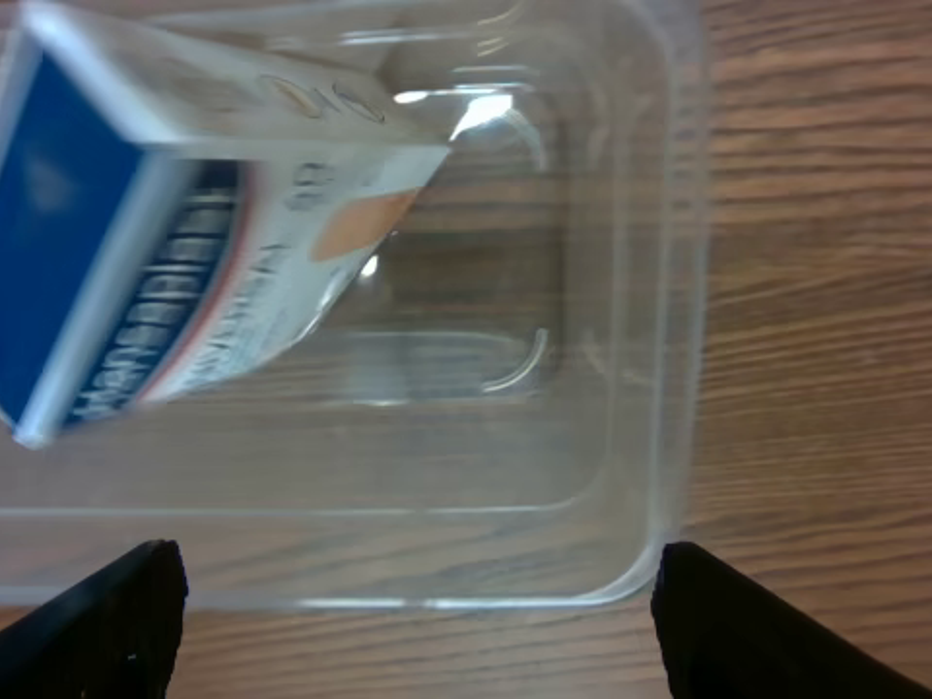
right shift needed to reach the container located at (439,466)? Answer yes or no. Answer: Yes
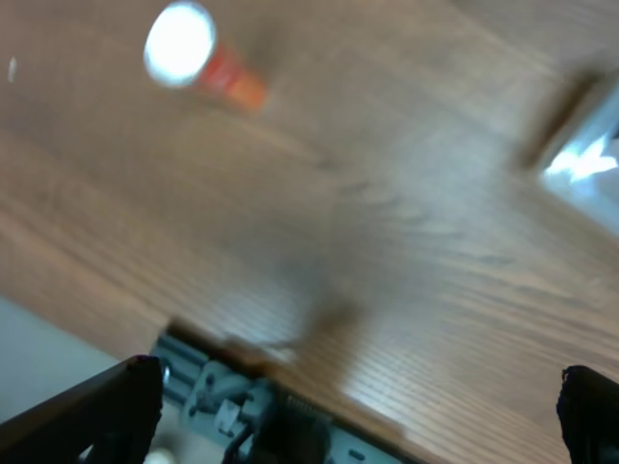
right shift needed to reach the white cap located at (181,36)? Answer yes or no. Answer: No
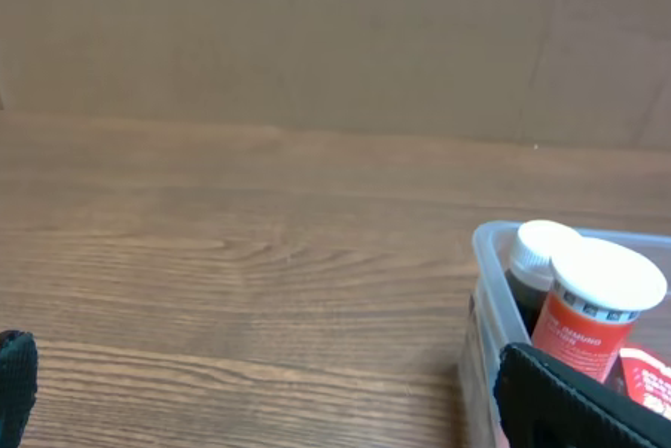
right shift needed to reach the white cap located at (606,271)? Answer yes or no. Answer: Yes
